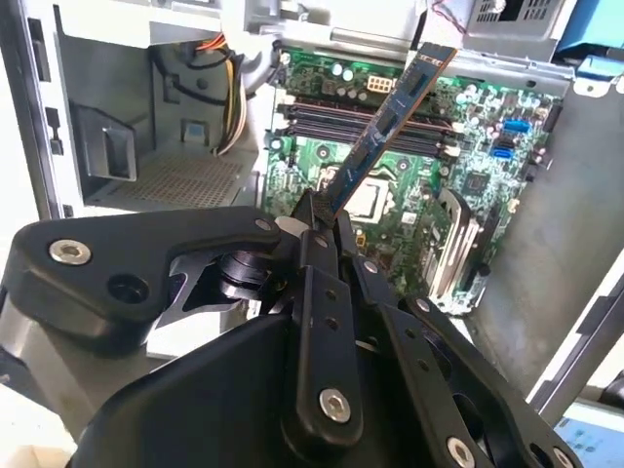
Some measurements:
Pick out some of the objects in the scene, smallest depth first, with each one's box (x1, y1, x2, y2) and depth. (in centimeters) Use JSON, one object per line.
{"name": "blue plastic part", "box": [576, 56, 624, 81], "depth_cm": 18.1}
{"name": "blue plastic part", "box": [503, 120, 530, 134], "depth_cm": 33.2}
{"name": "green computer motherboard", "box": [262, 49, 561, 315], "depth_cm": 33.9}
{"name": "blue plastic part", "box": [491, 147, 514, 160], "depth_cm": 34.2}
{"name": "blue plastic part", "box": [555, 402, 624, 468], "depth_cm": 49.3}

